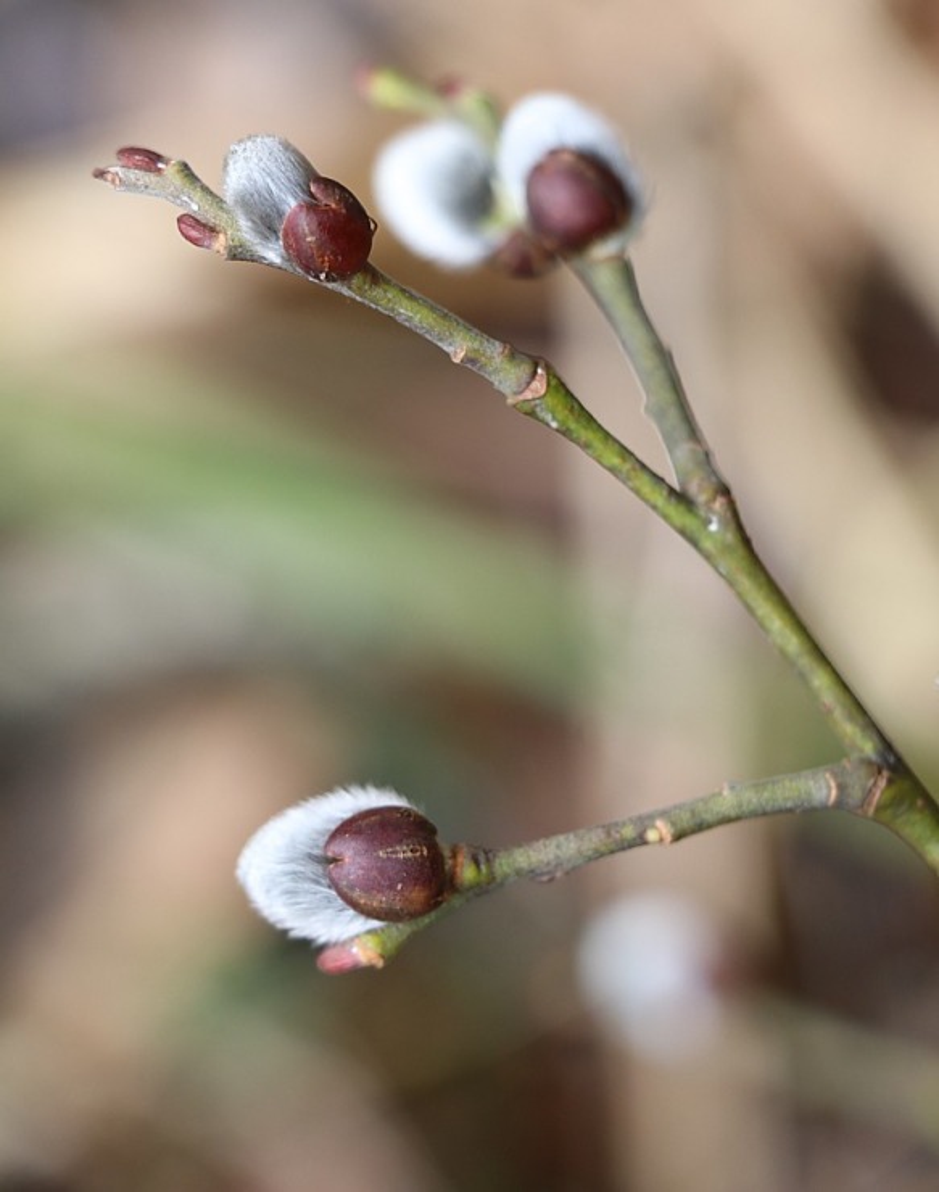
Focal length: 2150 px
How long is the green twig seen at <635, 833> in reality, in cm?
3 centimeters
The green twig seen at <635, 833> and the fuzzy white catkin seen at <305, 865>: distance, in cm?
2 centimeters
